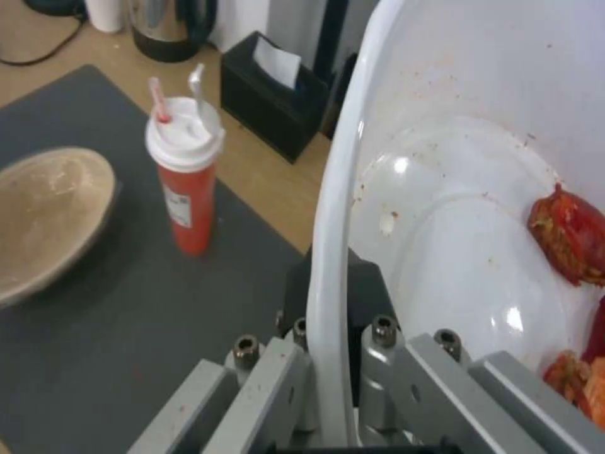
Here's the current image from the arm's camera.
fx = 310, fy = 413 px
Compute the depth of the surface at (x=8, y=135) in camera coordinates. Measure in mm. About 526 mm.
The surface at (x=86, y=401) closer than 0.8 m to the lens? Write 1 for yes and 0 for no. 1
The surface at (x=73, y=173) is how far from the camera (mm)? 468 mm, roughly.
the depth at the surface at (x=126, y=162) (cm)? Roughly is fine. Roughly 56 cm.
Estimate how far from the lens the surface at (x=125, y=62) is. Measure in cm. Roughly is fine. About 67 cm from the camera.
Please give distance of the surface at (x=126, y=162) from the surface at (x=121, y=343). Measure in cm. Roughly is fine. About 26 cm.
